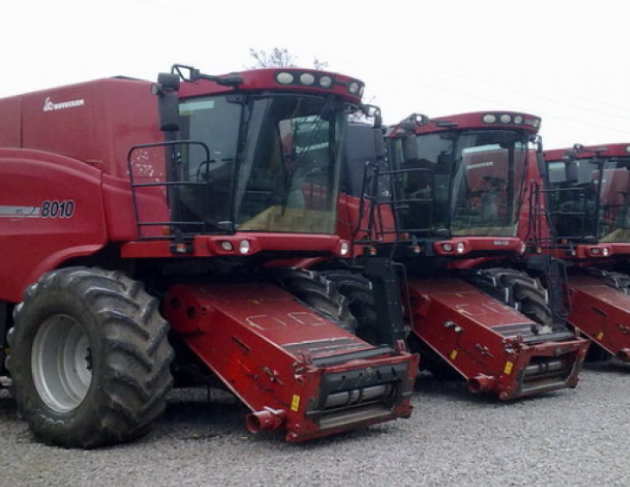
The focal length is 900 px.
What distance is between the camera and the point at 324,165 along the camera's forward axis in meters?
7.41

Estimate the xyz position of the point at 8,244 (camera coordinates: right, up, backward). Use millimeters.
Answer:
(-2637, -7, -7698)

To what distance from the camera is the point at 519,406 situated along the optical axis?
8616 mm

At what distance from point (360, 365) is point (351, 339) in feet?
2.06

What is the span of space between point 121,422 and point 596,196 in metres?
8.31

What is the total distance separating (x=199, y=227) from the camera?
7000mm

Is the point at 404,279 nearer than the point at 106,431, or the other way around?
the point at 106,431

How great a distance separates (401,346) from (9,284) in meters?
3.41

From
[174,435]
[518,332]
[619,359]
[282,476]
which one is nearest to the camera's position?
[282,476]

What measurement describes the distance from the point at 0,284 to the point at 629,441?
5.38 m

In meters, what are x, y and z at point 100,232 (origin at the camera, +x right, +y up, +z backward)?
(-1.68, 0.09, -7.03)

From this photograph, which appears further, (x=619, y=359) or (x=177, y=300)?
(x=619, y=359)

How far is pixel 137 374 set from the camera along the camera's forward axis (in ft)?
20.6

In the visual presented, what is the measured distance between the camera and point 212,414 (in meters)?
7.97

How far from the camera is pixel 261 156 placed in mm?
6950

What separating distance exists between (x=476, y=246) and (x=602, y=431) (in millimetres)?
2935

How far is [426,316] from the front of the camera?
935 cm

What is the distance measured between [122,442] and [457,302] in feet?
13.5

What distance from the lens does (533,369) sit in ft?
28.8

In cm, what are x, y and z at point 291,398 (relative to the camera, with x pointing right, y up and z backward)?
(-16, -109, -629)

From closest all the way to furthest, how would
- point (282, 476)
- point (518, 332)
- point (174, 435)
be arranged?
1. point (282, 476)
2. point (174, 435)
3. point (518, 332)

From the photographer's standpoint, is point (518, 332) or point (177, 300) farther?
point (518, 332)

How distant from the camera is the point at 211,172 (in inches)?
274
